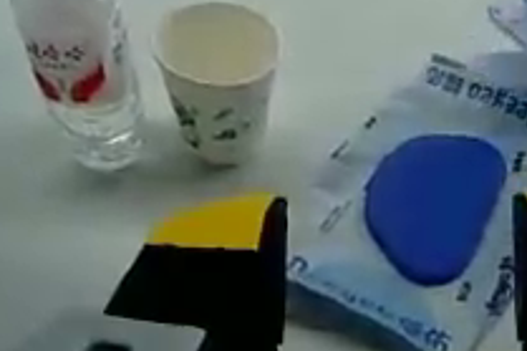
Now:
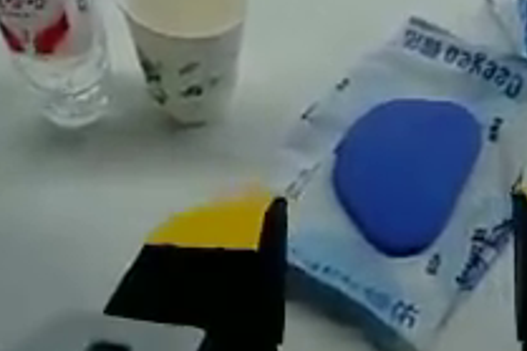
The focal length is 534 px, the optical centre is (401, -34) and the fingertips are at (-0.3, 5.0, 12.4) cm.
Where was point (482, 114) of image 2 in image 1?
[506, 148]
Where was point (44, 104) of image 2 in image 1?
[77, 149]
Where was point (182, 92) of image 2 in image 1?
[216, 136]
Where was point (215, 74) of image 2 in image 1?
[248, 119]
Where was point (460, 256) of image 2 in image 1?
[489, 283]
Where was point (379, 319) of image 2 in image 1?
[412, 345]
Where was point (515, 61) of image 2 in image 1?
out of view
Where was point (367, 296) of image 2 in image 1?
[401, 324]
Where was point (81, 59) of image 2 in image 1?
[116, 106]
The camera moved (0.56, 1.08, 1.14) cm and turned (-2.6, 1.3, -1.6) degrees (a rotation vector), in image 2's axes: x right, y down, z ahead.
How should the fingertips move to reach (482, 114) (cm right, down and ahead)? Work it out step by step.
In image 1: (506, 148)
Lens distortion: too large to triangulate
Estimated depth ≈ 32.5 cm
Right of the camera ≈ 5.1 cm
Down from the camera ≈ 9.4 cm
From the fingertips = (right, down, depth) - fingertips = (5.1, 9.4, 32.5) - (-0.3, 5.0, 12.4) = (5.4, 4.4, 20.1) cm
Between the fingers? no
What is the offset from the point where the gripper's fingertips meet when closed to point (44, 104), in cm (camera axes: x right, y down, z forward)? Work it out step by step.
In image 1: (77, 149)
Lens distortion: too large to triangulate
Estimated depth ≈ 24.3 cm
Right of the camera ≈ -20.1 cm
Down from the camera ≈ 7.8 cm
From the fingertips = (right, down, depth) - fingertips = (-20.1, 7.8, 24.3) - (-0.3, 5.0, 12.4) = (-19.8, 2.8, 11.9) cm
Between the fingers? no
